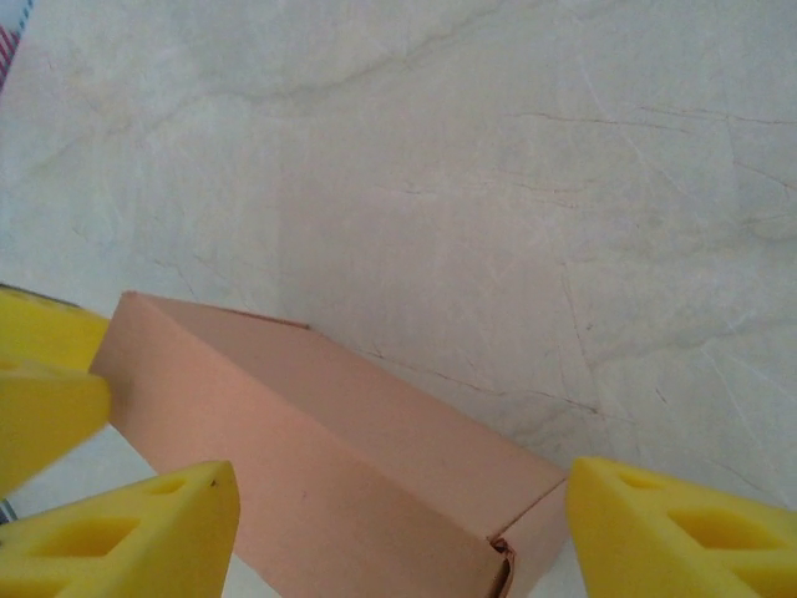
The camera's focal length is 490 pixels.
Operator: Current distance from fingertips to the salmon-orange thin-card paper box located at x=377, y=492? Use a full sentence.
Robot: The salmon-orange thin-card paper box is located 0.019 m from the end effector's fingertips.
